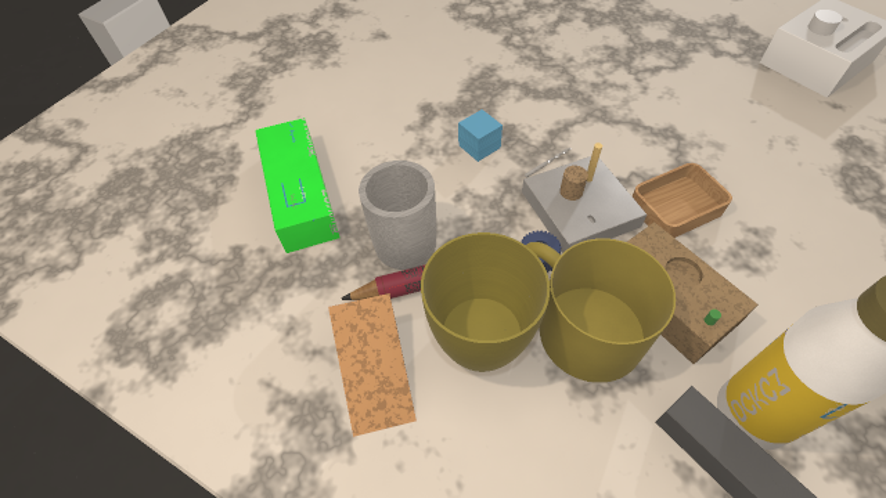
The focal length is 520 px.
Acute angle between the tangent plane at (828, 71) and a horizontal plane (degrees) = 90
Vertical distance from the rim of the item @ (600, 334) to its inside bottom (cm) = 6.1
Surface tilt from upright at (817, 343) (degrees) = 20
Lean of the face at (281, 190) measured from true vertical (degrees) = 90
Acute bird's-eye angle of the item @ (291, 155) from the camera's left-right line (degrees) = 71
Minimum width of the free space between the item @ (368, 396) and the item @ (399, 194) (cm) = 4.1
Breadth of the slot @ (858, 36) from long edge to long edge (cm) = 1.5
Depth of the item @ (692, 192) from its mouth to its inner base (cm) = 1.6
